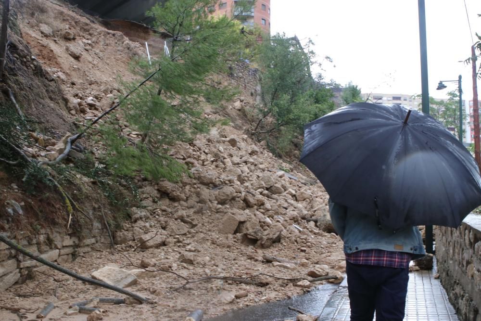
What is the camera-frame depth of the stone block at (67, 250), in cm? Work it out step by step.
Edge pixels: (59, 252), (74, 249)
Actual size parallel to the image plane ≈ 22.5 cm
Size in pixels = √((74 - 59)² + (252 - 249)²) = 15 px
Focal length ≈ 460 px
Distance from the camera = focal length × actual size / size in pixels = 460 × 22.5 / 15 = 690.0 cm
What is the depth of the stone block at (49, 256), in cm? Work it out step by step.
Edge pixels: (40, 256), (59, 250)
Actual size parallel to the image plane ≈ 28.4 cm
Size in pixels = √((59 - 40)² + (256 - 250)²) = 20 px
Distance from the camera = focal length × actual size / size in pixels = 460 × 28.4 / 20 = 653.2 cm
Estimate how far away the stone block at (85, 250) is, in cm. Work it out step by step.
Edge pixels: (77, 252), (91, 248)
Actual size parallel to the image plane ≈ 22.8 cm
Size in pixels = √((91 - 77)² + (252 - 248)²) = 15 px
Distance from the camera = focal length × actual size / size in pixels = 460 × 22.8 / 15 = 699.2 cm
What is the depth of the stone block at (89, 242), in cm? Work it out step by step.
Edge pixels: (79, 244), (96, 241)
Actual size parallel to the image plane ≈ 28.2 cm
Size in pixels = √((96 - 79)² + (244 - 241)²) = 17 px
Distance from the camera = focal length × actual size / size in pixels = 460 × 28.2 / 17 = 763.1 cm
